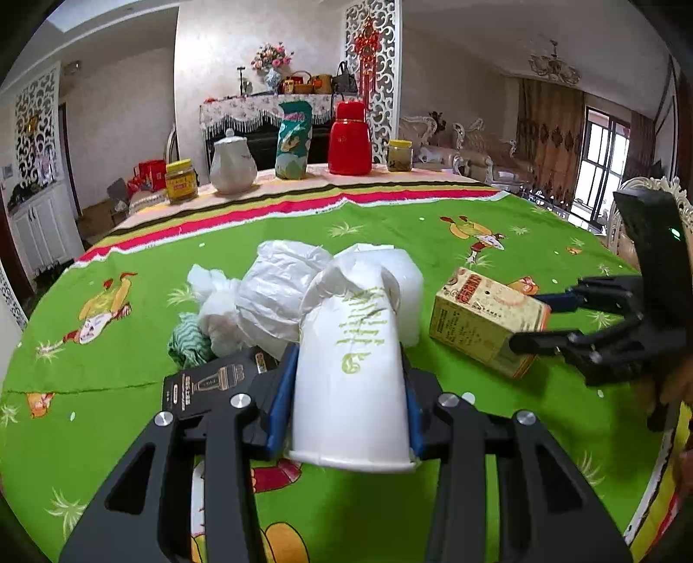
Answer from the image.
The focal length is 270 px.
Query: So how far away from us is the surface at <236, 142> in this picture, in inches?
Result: The depth is 21.9 in.
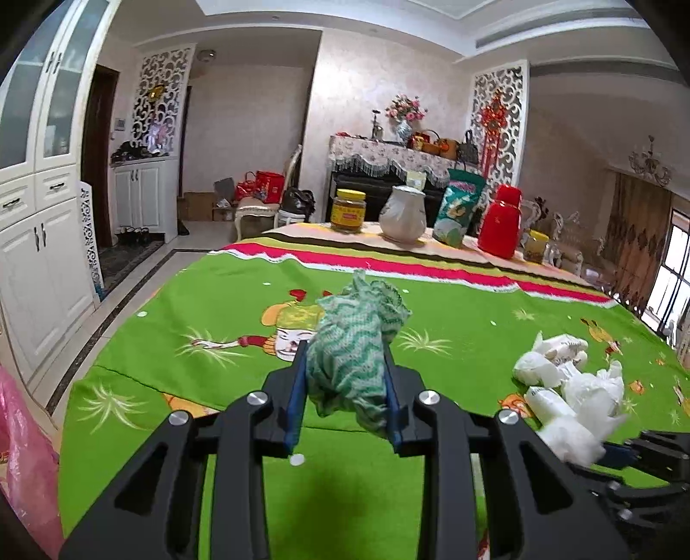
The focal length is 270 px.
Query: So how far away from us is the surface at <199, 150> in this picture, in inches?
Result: The depth is 123.3 in.
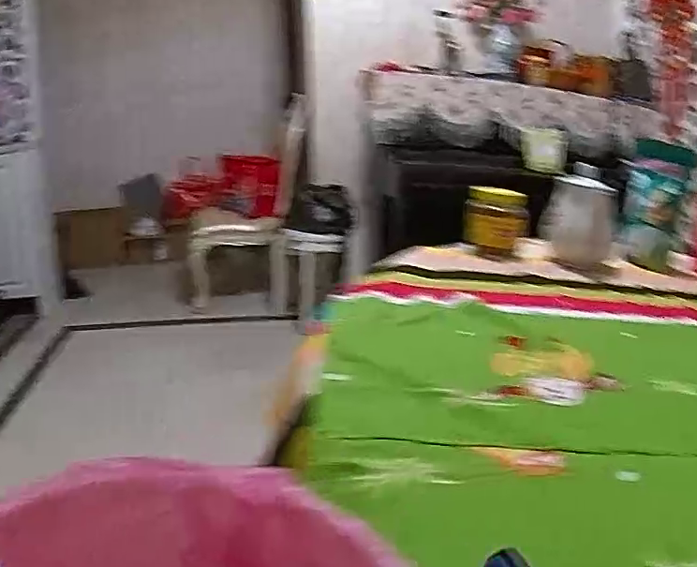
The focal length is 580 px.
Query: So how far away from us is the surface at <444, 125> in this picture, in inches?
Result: The depth is 100.9 in.
